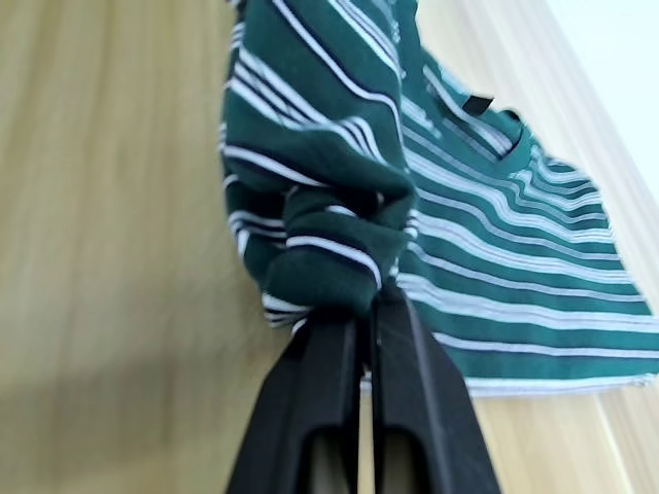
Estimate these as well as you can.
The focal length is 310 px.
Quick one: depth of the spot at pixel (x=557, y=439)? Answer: 18.9 centimetres
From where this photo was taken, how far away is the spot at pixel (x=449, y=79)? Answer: 23.8 centimetres
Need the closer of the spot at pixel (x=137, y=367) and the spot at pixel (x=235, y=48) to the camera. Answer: the spot at pixel (x=137, y=367)
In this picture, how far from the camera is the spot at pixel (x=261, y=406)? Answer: 6.2 centimetres
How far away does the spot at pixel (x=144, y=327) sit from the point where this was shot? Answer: 10.5 centimetres
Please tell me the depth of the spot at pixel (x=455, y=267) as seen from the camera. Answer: 18.3 centimetres
